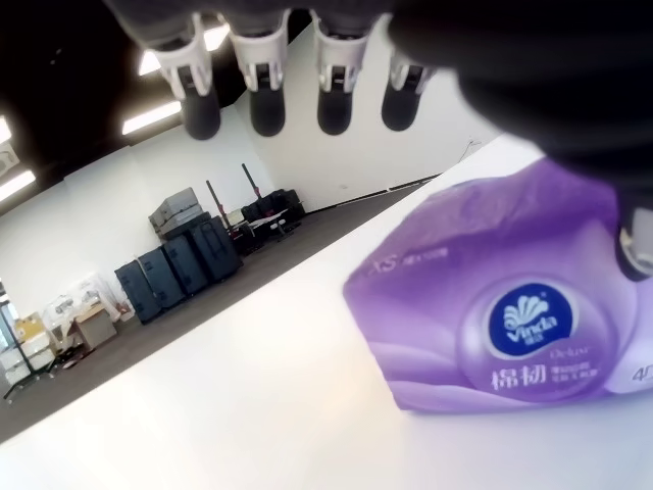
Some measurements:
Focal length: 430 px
Q1. How far away from the viewer does the tissue pack @ (501, 316) sit?
A1. around 108 mm

Q2. What's the distance from my viewpoint to pixel (509, 462)?
A2. around 104 mm

Q3. Would you say pixel (591, 294) is behind pixel (414, 449), depth-wise, from the camera's view? Answer yes or no.
A3. no

Q4. Need depth of pixel (598, 298) from the camera.
A4. around 89 mm

